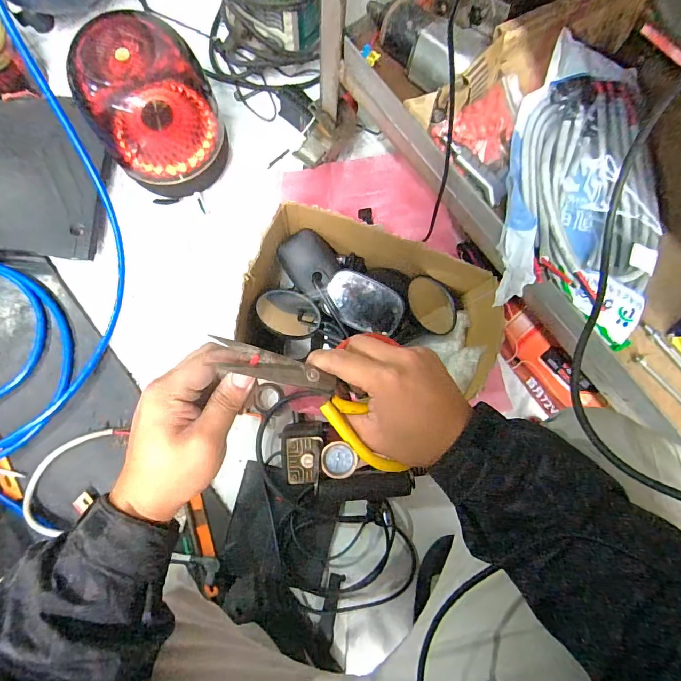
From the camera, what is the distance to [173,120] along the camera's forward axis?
691mm

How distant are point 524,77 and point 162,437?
62.2cm

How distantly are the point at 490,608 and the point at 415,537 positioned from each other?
35.6cm

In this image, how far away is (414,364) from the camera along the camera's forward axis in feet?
1.014

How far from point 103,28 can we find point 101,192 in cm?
23.2

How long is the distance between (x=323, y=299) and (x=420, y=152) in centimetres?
25.2

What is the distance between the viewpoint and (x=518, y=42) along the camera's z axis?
52.7cm

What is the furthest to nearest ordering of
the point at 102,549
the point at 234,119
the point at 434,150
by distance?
the point at 234,119 → the point at 434,150 → the point at 102,549

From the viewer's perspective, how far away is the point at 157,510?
28.5cm

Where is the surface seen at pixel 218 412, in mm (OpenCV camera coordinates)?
(-91, 54, 295)

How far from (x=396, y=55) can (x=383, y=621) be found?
887 millimetres

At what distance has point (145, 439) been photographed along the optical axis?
27.8cm

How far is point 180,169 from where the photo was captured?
0.707m

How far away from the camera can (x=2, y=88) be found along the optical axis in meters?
0.740

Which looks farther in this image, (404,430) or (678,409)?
(678,409)

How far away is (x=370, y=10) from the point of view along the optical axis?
56.0 centimetres

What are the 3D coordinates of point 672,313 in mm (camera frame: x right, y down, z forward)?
(444, -35, 544)

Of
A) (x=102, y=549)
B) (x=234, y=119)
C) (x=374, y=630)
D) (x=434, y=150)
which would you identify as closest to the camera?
(x=102, y=549)

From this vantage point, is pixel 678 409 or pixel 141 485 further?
pixel 678 409

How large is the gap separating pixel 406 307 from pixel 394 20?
1.266 feet

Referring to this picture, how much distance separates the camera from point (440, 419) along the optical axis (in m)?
0.302

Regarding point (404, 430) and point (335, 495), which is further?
point (335, 495)

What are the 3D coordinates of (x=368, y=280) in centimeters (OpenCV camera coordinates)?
(4.3, -9.2, 62.1)
